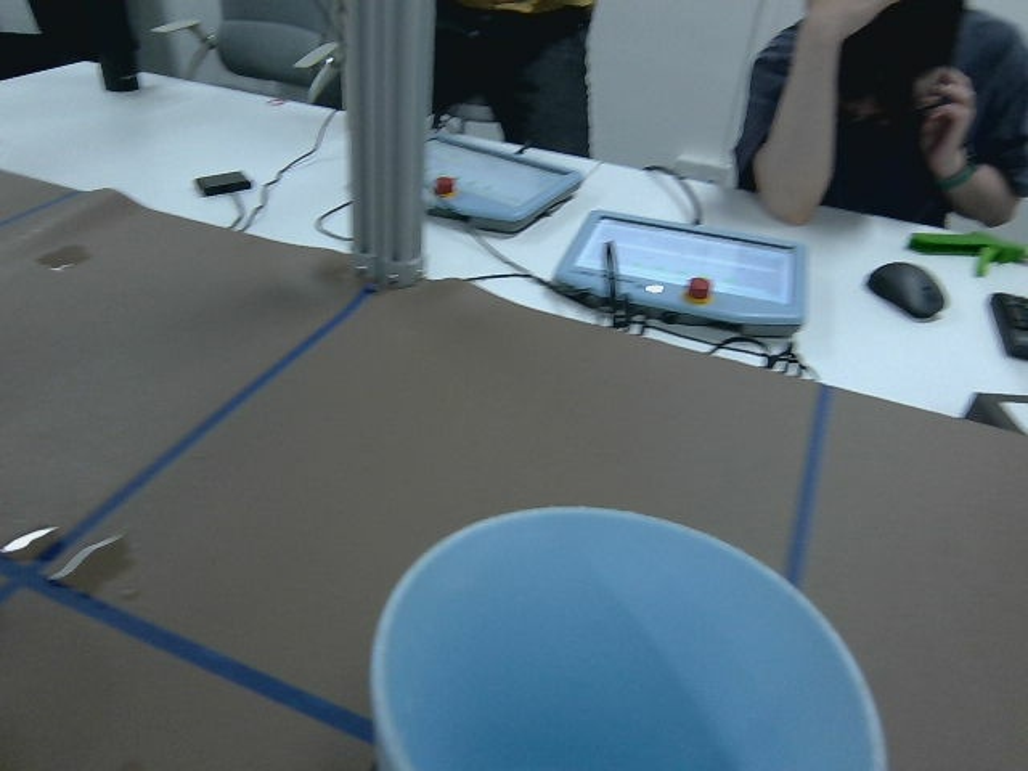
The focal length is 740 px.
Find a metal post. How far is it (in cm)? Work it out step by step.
Position in the image: (387, 143)
Edges: (349, 145), (424, 145)
Apparent size = 424 − 349 = 75 px
Actual size ≈ 6.2 cm
Distance = focal length × actual size ÷ apparent size = 740 × 6.2 ÷ 75 = 61.2 cm
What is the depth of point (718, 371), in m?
0.61
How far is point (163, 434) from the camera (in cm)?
50.4
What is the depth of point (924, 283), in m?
0.94
